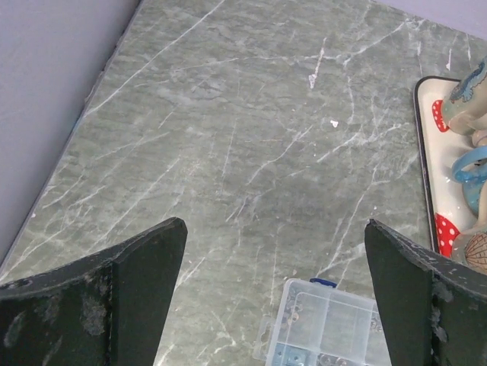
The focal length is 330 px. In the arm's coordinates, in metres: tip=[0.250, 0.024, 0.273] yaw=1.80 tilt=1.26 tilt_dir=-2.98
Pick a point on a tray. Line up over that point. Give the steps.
Tray: at (445, 145)
Going straight down, the gripper lands at: (236, 276)
Gap right in the picture ~ 0.303 m
Gap up in the picture ~ 0.199 m
Picture right, in the arm's axes = (cos(yaw), sin(yaw)) = (cos(1.80), sin(1.80)) = (-0.227, 0.974)
Picture up, in the arm's axes = (-sin(yaw), cos(yaw)) = (-0.974, -0.227)
Move = gap right * picture right + gap up * picture up = 0.303 * (-0.227, 0.974) + 0.199 * (-0.974, -0.227) = (-0.263, 0.250) m
Target = tip + move = (0.250, 0.024) + (-0.263, 0.250) = (-0.013, 0.274) m
Distance to move = sqrt((-0.263)**2 + 0.250**2) = 0.363 m
Lined up before moving (within 0.02 m)? 0.363 >= 0.02, so no
